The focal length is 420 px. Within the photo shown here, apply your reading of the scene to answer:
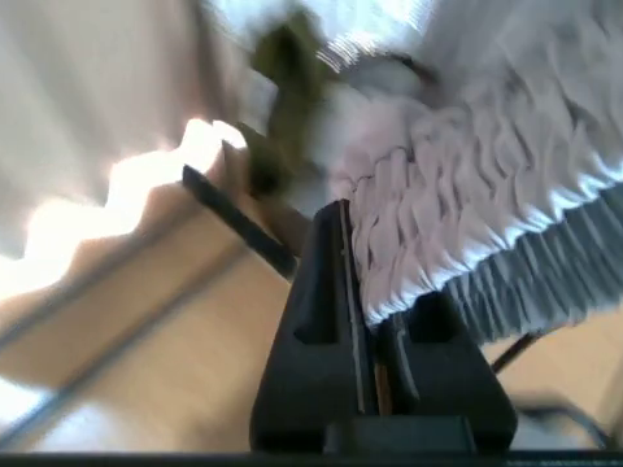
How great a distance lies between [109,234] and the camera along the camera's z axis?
35.61 inches

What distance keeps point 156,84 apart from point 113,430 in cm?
63.5

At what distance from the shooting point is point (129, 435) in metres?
0.736

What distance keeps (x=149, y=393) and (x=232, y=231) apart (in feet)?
1.172

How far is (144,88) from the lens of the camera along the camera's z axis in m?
0.816

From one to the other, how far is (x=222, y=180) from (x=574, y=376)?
859mm

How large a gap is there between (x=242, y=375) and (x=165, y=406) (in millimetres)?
142

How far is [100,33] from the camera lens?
0.698 meters

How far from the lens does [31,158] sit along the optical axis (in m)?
0.754

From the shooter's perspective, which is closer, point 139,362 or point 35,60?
point 35,60

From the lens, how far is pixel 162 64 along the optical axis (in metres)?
0.808

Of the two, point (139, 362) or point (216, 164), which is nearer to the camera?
point (139, 362)

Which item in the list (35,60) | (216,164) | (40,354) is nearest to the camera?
(35,60)

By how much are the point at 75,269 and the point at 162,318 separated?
0.209 m

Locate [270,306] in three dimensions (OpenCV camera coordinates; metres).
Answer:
(-0.083, 0.148, 0.865)

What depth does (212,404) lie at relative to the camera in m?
0.769

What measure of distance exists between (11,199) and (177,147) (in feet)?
1.092

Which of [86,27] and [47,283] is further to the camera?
[47,283]

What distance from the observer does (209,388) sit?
0.782m

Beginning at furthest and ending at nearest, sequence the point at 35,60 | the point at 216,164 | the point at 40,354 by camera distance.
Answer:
the point at 216,164, the point at 40,354, the point at 35,60

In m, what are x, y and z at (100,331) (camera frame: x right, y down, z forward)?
(-0.401, 0.187, 0.817)

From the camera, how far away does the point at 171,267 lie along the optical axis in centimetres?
88.9

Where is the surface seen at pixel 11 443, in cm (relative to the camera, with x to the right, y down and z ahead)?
(-50.1, 35.1, 71.8)
